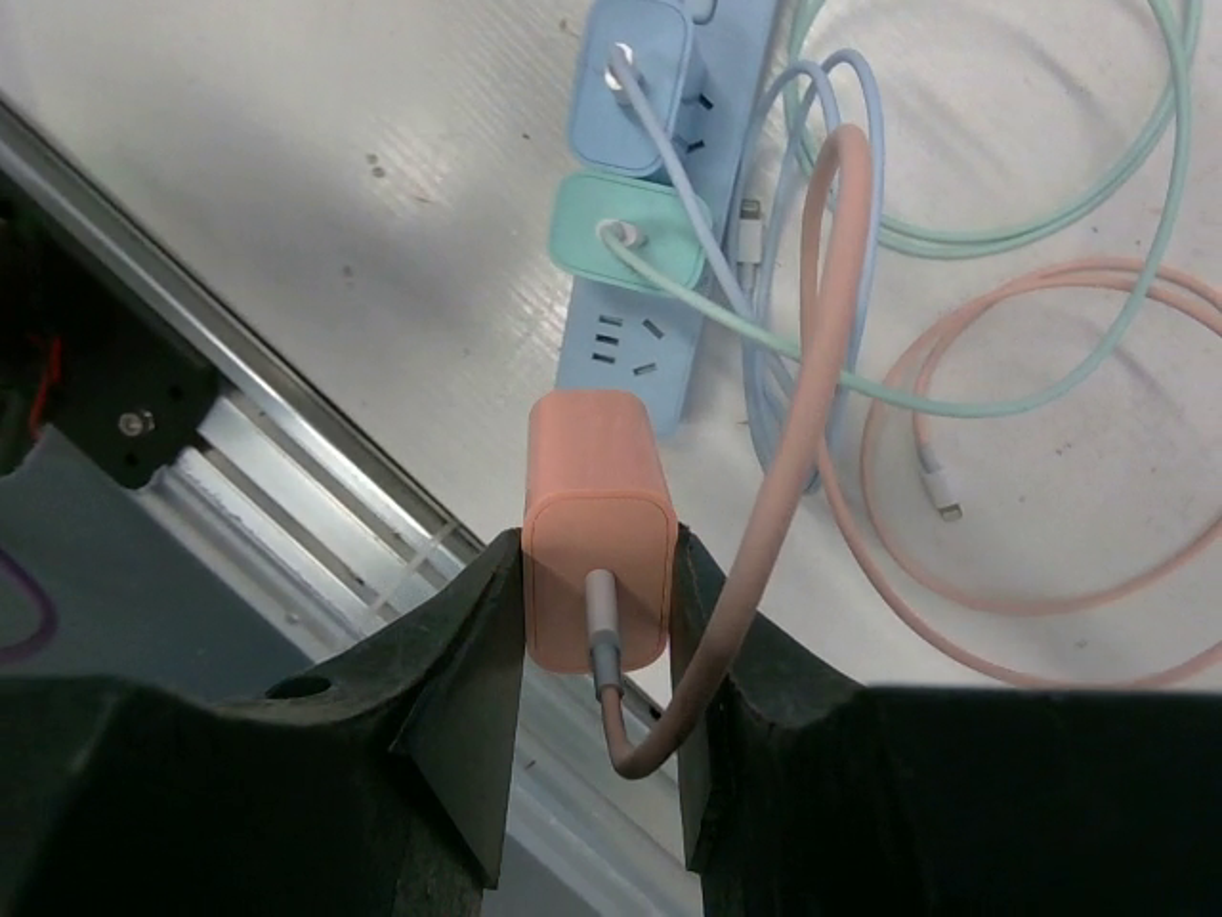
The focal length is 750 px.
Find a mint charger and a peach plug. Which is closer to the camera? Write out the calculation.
Mint charger: at (621, 234), depth ≈ 19.4 cm
Peach plug: at (598, 493), depth ≈ 12.7 cm
Depths: 12.7 < 19.4
Closer to the camera: peach plug
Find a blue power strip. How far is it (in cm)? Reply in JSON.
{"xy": [617, 348], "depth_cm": 24.7}
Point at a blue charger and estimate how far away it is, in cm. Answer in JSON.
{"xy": [640, 92], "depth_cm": 18.2}
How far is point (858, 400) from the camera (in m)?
0.264
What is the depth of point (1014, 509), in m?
0.264
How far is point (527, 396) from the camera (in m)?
0.286
